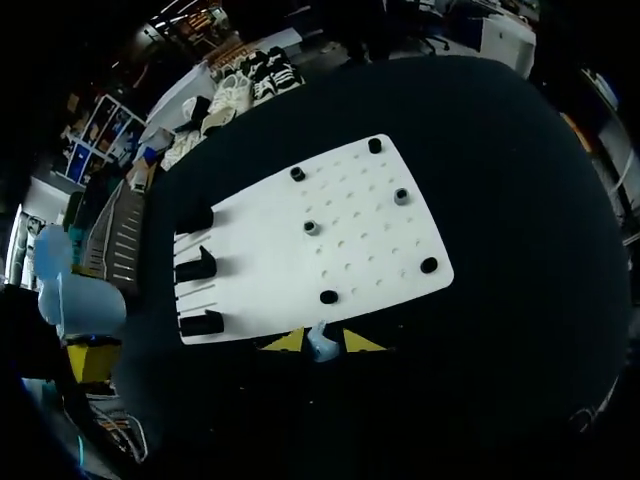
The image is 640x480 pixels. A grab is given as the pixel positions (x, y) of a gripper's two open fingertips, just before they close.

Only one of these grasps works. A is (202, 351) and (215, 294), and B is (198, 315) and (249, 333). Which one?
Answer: A

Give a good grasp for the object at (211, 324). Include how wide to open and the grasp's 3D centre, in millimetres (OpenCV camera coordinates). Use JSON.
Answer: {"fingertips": [[203, 305], [211, 345]], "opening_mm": 44, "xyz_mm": [-123, 78, 186]}

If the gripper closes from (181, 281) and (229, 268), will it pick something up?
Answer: Yes

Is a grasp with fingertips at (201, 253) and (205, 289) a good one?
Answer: Yes

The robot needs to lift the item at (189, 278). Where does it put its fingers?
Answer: [[193, 296], [215, 241]]

